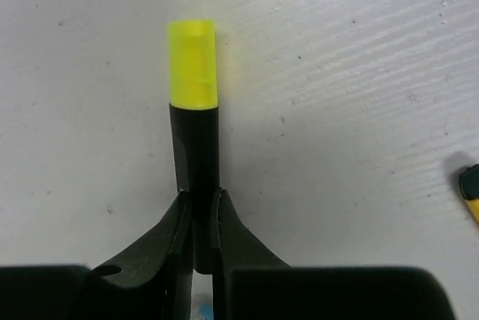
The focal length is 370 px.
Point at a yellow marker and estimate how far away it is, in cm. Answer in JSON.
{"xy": [191, 37], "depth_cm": 13.7}
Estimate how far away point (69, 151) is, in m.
0.179
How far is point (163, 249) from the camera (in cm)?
8.7
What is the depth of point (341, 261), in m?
0.166
